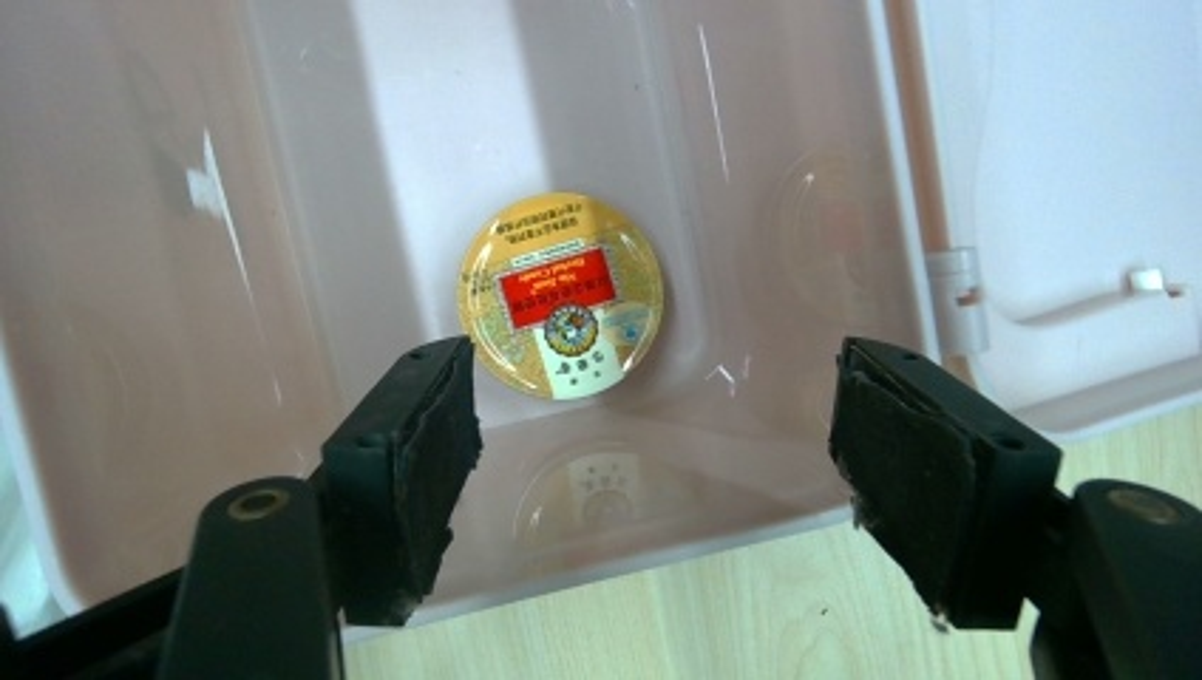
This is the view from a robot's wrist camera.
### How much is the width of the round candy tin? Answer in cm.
Approximately 6.8 cm.

